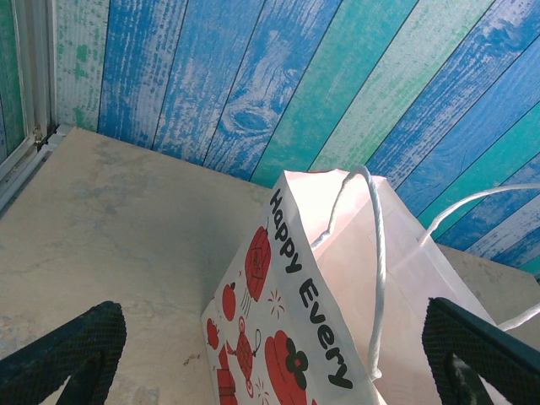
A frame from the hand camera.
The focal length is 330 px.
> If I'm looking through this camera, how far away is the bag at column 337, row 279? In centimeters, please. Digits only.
34.9
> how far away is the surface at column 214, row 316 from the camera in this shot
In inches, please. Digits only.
14.5
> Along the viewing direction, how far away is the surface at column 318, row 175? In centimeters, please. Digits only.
26.5
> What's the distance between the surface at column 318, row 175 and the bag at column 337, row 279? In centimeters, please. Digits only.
13.7
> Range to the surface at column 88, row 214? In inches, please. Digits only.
17.6
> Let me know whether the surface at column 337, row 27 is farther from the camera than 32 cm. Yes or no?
yes
